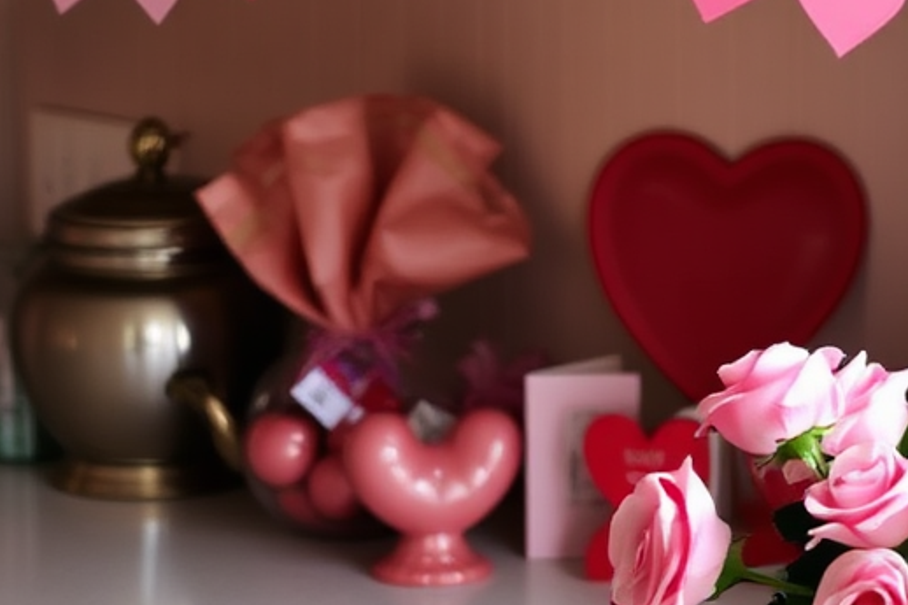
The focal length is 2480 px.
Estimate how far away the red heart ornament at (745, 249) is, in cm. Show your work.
Edges: (588, 244), (867, 244)
Actual size: about 21.8 cm
Size in the image = 867 - 588 = 279 px
Depth = focal length * actual size / size in the image = 2480 * 21.8 / 279 = 193.8 cm
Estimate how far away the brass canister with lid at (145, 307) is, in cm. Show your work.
Edges: (145, 118), (145, 499)
Actual size: about 31.3 cm
Size in the image = 499 - 118 = 381 px
Depth = focal length * actual size / size in the image = 2480 * 31.3 / 381 = 203.7 cm
